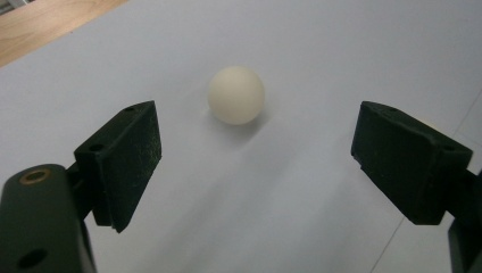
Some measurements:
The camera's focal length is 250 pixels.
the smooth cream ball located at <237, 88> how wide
0.038 meters
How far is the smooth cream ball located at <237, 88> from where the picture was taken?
0.158 meters
